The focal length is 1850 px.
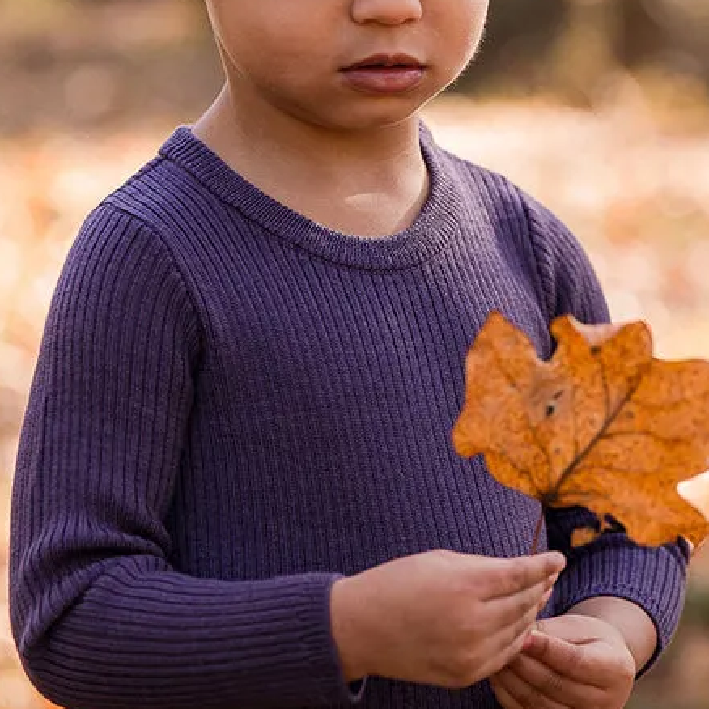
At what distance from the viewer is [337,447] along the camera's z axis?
1.80 metres

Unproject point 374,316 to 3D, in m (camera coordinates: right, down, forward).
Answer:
(0.02, -0.04, 1.84)

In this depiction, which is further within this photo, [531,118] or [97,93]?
[97,93]

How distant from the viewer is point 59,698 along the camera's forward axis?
5.84ft

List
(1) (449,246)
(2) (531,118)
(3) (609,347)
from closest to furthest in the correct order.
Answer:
(3) (609,347) → (1) (449,246) → (2) (531,118)

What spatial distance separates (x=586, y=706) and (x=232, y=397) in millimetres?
449

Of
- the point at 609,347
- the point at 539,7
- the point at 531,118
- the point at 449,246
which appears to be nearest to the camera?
the point at 609,347

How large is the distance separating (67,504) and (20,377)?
3460 mm

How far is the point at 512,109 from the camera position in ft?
33.5

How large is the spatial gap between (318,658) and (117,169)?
6.26 m

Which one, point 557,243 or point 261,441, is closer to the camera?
point 261,441

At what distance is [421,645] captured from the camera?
1.59 meters

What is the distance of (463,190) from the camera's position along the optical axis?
203cm

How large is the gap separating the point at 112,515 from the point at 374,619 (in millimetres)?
289

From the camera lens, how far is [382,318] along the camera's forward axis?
6.05 ft

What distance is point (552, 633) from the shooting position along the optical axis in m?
1.82

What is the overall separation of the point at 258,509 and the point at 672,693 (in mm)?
2180

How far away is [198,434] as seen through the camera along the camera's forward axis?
1.79 m

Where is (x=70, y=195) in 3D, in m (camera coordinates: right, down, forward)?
(-1.09, -0.61, 7.13)

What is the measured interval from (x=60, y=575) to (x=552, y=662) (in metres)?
0.47

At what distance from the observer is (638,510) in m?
1.69

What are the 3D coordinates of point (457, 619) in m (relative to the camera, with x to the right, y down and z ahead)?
(0.09, 0.22, 1.57)

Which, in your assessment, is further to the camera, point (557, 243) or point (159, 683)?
point (557, 243)
